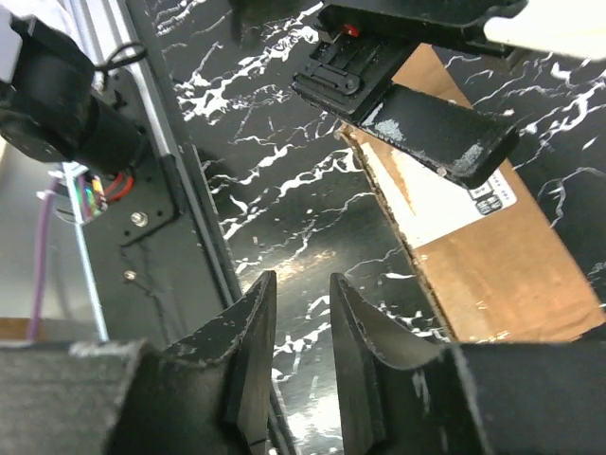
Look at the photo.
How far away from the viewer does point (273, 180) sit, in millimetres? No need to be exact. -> 337
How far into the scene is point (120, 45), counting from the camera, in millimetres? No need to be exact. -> 435
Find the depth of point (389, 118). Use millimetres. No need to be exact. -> 130
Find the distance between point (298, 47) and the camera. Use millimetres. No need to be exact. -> 361
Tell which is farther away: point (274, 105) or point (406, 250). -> point (274, 105)
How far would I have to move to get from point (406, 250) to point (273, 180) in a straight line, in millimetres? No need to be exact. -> 156
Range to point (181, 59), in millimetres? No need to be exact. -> 403
